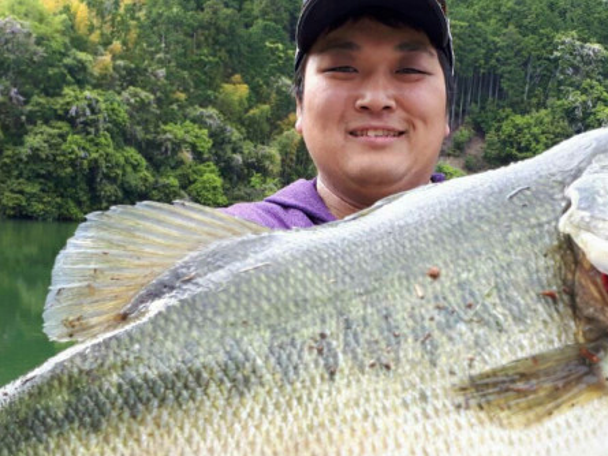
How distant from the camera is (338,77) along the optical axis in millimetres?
2566

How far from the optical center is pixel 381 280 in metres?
1.65

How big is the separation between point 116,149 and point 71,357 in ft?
150

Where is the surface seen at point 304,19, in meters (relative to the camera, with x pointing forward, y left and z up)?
(2.57, 0.00, 0.67)

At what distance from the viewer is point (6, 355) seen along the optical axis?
52.1 ft

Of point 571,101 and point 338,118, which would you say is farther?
point 571,101

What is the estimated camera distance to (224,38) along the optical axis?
2478 inches

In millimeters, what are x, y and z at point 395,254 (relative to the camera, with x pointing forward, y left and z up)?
(1679, -198, -58)

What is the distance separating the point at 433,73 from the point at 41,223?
4290 cm

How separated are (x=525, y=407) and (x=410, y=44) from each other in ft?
4.68

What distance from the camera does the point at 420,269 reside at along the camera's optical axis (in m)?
1.64

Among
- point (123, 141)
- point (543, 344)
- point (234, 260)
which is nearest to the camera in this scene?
point (543, 344)

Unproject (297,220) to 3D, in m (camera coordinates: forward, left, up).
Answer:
(2.44, 0.02, 0.02)

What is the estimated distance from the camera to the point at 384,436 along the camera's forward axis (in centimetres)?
153

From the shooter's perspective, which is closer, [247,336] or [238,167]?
[247,336]

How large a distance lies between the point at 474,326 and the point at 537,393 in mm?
182

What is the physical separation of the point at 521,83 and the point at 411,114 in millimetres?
66025

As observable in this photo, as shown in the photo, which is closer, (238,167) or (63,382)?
(63,382)

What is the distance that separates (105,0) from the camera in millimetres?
62409

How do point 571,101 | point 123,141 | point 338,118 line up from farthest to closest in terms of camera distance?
point 571,101
point 123,141
point 338,118

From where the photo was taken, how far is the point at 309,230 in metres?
1.84

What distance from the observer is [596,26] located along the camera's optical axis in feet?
214

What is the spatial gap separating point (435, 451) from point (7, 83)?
48.0 metres
